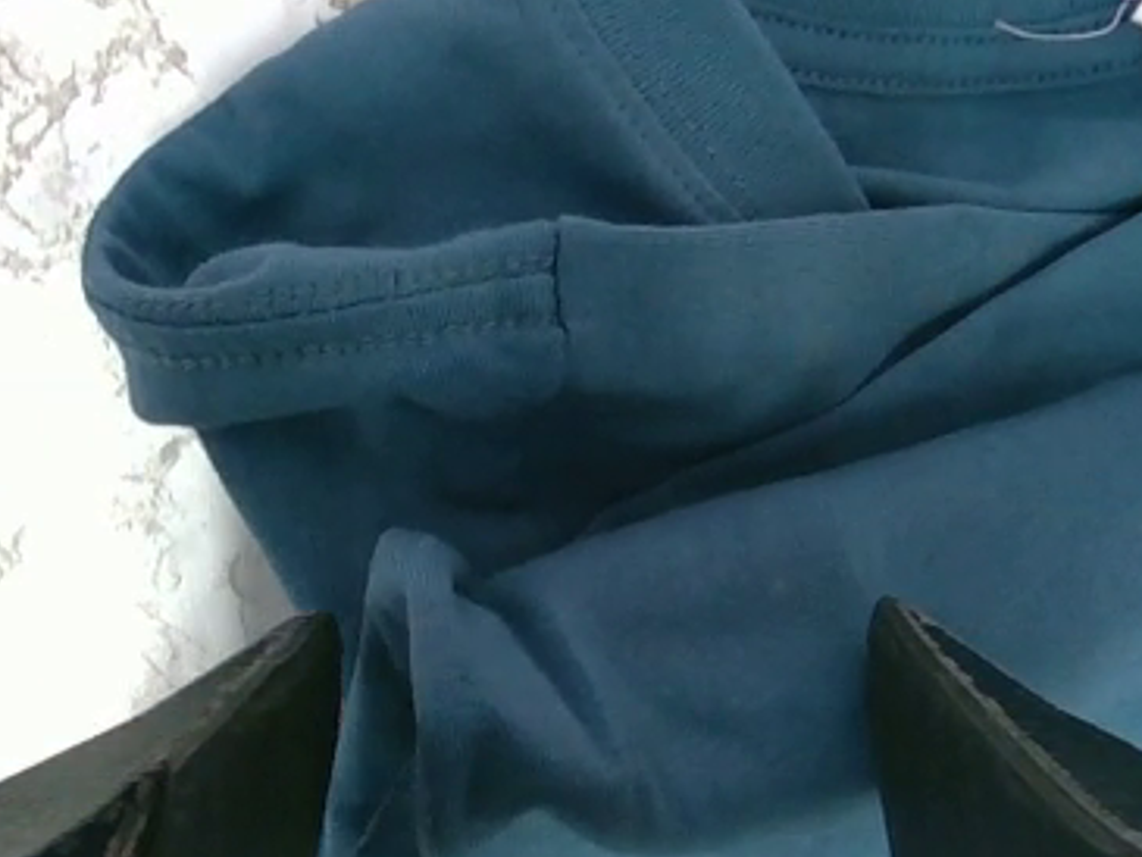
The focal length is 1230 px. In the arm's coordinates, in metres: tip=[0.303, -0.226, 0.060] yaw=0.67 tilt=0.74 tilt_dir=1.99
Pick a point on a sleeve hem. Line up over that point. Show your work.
Sleeve hem: pixel (345, 314)
Where the gripper would land: (598, 642)
Gap right in the picture ≈ -0.028 m
Gap up in the picture ≈ 0.039 m
Picture right, in the arm's axes = (cos(yaw), sin(yaw)) = (cos(0.67), sin(0.67)) = (0.784, 0.621)
Picture up, in the arm's axes = (-sin(yaw), cos(yaw)) = (-0.621, 0.784)
Move = gap right × picture right + gap up × picture up = -0.028 × (0.784, 0.621) + 0.039 × (-0.621, 0.784) = (-0.046, 0.013) m
Target = tip + move = (0.303, -0.226) + (-0.046, 0.013) = (0.257, -0.213) m
Distance to move = √((-0.046)² + 0.013²) = 0.048 m
Already lined up (within 0.02 m)? 0.048 ≥ 0.02, so no
